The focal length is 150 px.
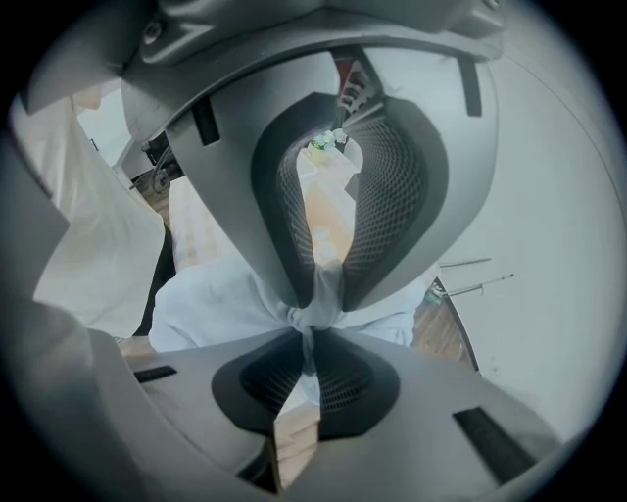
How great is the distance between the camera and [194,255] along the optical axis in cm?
39.7

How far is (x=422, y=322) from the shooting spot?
3.812 feet

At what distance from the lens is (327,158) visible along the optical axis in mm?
750

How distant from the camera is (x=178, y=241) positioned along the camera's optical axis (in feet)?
1.315

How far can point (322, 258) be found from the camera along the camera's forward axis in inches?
19.05

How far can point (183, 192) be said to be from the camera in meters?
0.489

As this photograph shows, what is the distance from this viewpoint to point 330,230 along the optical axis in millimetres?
538

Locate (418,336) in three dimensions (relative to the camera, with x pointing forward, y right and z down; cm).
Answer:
(108.7, 100.0, 81.7)

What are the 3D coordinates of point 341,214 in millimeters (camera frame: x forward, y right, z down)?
(585, 119, -144)

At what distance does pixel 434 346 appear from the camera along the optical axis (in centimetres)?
105.5

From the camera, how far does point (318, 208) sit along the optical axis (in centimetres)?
57.6

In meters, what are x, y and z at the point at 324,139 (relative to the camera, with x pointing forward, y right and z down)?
(0.605, 0.060, -0.521)
